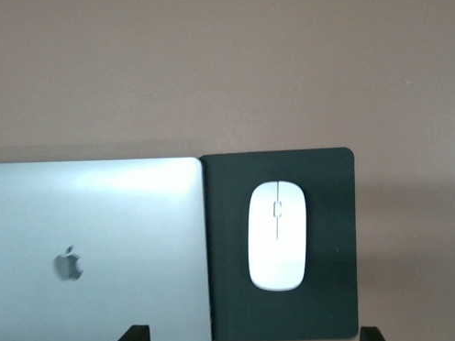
[request] How long does the mouse measure from end to end?
[reply] 11.4 cm
[request] What's the minimum gripper opening that fits around the mouse?
[reply] 5.9 cm
[request] Estimate depth: the mouse.
[reply] 36.2 cm
